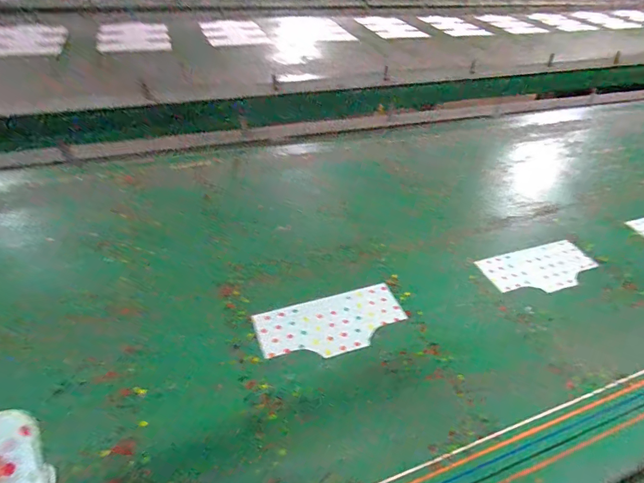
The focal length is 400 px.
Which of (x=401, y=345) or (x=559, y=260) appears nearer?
(x=401, y=345)

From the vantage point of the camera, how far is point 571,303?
85.3cm

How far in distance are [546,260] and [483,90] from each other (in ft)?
3.95

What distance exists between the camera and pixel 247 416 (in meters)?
0.65

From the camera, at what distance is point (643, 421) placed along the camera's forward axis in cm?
64.1

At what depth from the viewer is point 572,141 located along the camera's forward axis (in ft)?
5.14

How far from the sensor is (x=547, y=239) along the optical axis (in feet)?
3.49

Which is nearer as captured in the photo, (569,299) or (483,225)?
(569,299)

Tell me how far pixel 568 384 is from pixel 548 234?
0.51m

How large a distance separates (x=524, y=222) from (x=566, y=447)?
680 mm

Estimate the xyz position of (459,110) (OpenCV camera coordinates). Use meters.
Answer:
(0.541, -0.511, 1.574)

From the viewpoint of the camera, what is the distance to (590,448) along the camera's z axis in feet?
1.99

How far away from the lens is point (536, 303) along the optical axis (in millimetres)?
842

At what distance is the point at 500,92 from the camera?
74.31 inches

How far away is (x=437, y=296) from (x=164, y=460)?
59.3 centimetres

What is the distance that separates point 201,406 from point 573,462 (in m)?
0.60

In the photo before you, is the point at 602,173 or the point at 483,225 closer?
the point at 483,225

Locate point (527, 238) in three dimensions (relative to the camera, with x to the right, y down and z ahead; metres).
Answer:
(0.580, -0.007, 1.100)

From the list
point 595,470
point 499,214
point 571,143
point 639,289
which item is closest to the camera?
point 595,470

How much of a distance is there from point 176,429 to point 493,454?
0.50 m

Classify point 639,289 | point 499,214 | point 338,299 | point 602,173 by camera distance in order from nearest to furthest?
point 338,299, point 639,289, point 499,214, point 602,173

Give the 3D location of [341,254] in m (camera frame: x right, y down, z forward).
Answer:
(0.054, 0.037, 1.094)

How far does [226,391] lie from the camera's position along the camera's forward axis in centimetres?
65.8
